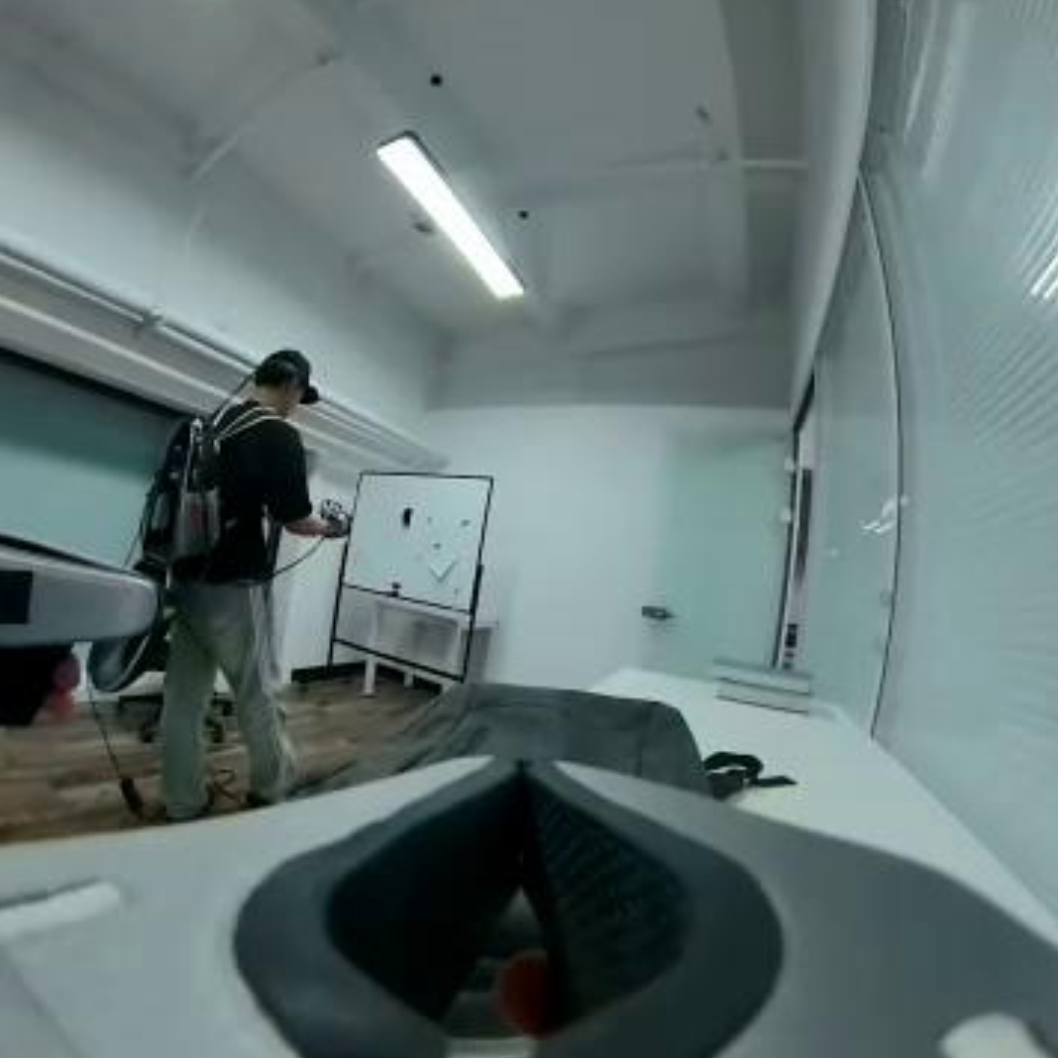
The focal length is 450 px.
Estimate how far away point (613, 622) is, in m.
3.213
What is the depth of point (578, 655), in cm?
328.0
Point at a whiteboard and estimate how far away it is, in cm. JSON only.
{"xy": [414, 521], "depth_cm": 322.2}
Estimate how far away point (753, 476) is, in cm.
297.3
